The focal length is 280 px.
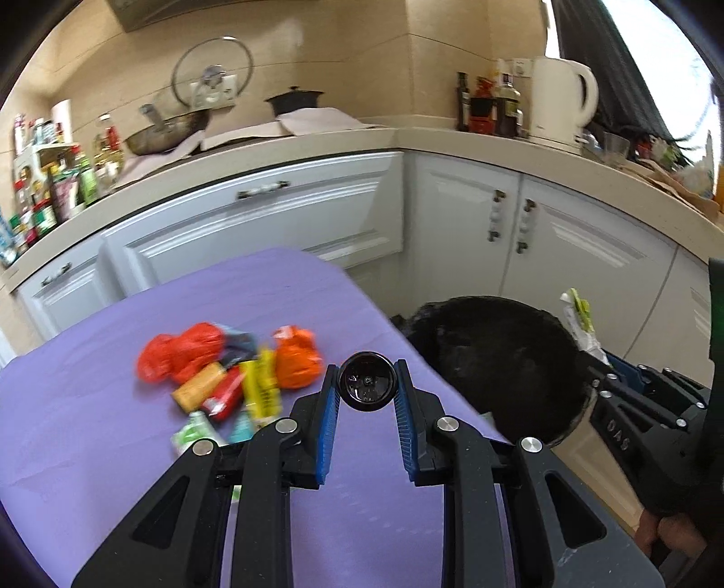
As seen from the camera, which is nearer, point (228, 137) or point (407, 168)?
point (228, 137)

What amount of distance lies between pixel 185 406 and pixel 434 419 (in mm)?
199

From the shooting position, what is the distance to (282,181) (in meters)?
0.554

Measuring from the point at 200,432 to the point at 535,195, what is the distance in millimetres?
615

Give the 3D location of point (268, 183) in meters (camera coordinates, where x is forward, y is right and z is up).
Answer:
(0.544, -0.214, 0.265)

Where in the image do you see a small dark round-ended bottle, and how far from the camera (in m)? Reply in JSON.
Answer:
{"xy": [365, 382], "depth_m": 0.111}

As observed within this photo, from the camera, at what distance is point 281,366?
0.198 m

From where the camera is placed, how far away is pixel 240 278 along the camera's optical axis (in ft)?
1.187

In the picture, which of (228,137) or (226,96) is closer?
(228,137)

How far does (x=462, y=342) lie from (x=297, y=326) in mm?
291

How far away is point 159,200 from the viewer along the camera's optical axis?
1.480 ft

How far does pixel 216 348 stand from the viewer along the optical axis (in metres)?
0.223

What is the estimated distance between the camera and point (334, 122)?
70.7cm

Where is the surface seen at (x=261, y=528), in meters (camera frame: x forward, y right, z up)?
(0.040, -0.022, -0.046)

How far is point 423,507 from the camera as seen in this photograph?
0.133 meters

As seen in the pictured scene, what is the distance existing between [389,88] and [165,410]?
3.509ft

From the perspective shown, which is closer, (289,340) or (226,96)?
(289,340)

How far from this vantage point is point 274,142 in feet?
1.736
